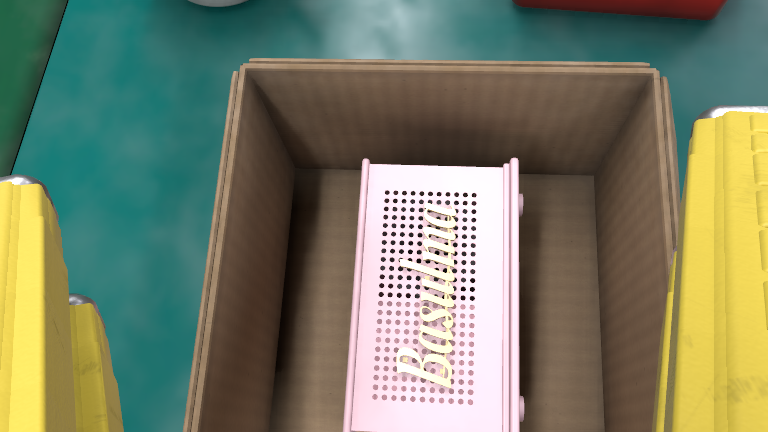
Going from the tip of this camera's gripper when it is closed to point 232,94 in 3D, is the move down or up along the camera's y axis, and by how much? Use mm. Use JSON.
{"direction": "up", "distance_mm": 53}

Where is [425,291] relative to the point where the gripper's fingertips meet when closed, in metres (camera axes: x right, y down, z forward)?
(0.019, 0.027, 0.131)

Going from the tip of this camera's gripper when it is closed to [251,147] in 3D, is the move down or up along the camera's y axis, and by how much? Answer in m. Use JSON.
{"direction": "up", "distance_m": 0.032}

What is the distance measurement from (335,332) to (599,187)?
6.09 inches

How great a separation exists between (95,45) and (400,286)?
271 millimetres

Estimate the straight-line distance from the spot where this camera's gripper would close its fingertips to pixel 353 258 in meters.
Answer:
0.226

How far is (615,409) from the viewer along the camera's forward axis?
1.034ft

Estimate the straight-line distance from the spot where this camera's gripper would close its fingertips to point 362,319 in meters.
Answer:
0.135

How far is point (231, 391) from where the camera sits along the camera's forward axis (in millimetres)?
281

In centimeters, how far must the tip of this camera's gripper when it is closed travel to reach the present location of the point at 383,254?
13.8

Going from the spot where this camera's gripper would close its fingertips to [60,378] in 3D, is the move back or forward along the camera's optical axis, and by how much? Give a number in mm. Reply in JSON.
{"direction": "back", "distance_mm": 50}

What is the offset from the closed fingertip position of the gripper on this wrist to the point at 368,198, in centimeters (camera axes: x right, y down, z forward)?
(-0.4, -1.0, 14.5)

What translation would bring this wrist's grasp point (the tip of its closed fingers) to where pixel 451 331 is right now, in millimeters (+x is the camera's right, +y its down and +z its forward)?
(28, 42, 126)

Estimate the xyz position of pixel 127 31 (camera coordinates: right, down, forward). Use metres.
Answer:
(-0.158, -0.114, 0.432)

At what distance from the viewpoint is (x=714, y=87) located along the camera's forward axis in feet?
1.289

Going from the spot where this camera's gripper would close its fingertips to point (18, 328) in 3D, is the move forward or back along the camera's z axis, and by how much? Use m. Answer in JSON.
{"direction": "back", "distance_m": 0.049}

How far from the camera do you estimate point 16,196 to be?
12.9cm

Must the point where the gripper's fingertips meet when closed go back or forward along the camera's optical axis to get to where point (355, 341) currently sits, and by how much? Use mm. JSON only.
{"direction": "forward", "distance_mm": 126}

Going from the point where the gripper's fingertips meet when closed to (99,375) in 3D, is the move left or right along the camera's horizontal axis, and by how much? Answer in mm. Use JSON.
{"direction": "left", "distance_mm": 51}

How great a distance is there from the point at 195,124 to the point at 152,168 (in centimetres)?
3.5
